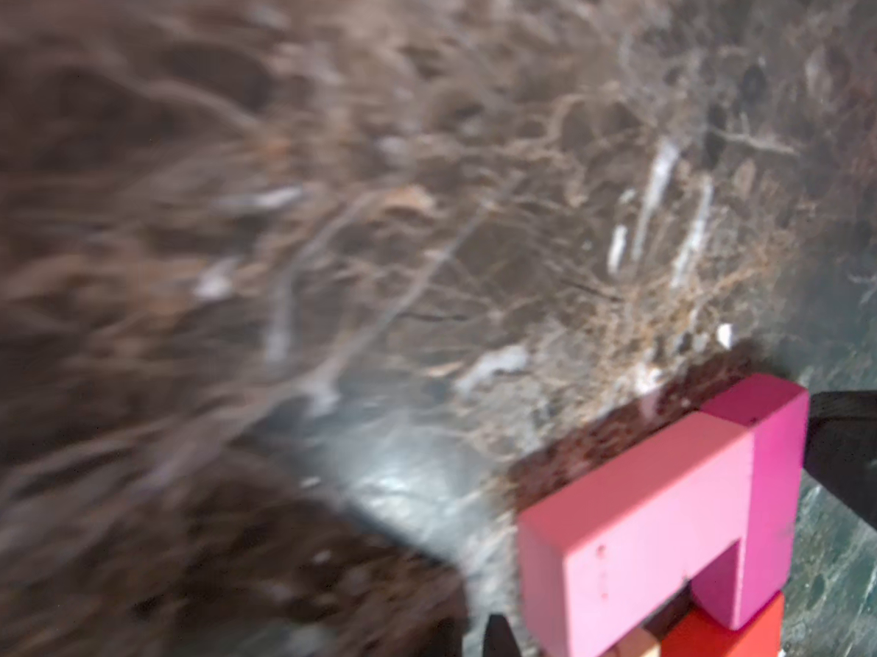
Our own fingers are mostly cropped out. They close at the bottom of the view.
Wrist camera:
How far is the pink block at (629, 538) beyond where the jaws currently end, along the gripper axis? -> 1.0 centimeters
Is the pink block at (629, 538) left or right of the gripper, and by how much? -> 3.2 centimeters to the right
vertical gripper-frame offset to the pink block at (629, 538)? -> 1.6 centimeters up
